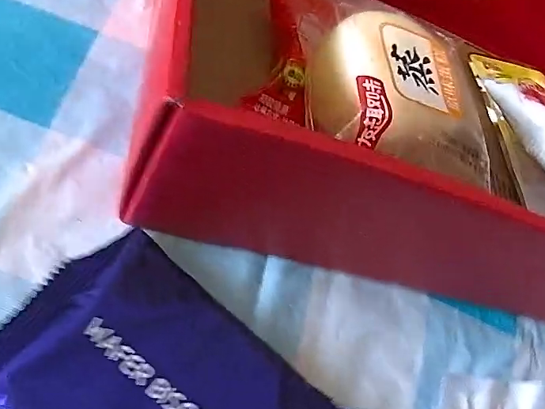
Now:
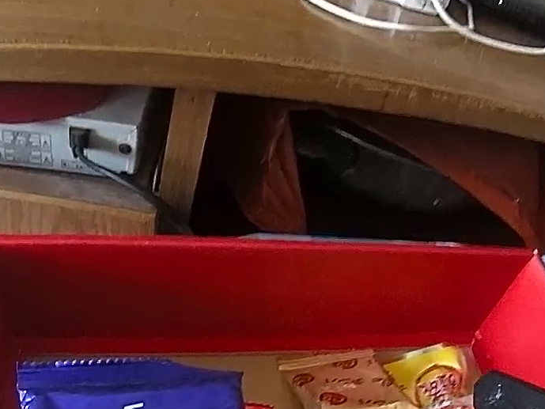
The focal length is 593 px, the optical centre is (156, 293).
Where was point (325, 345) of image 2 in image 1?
[444, 27]
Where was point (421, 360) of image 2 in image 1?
[518, 70]
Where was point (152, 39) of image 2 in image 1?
out of view
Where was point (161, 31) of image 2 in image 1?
out of view
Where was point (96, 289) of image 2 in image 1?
out of view
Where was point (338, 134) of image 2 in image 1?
out of view
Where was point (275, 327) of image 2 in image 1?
out of view
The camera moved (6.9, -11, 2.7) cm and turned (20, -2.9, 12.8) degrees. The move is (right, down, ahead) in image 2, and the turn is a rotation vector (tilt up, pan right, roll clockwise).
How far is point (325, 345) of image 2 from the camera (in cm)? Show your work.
Same point in image 1: (444, 27)
Lens distortion: too large to triangulate
Depth ≈ 29.6 cm
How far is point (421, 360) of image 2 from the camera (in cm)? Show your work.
Same point in image 1: (518, 70)
Lens distortion: too large to triangulate
Depth ≈ 28.1 cm
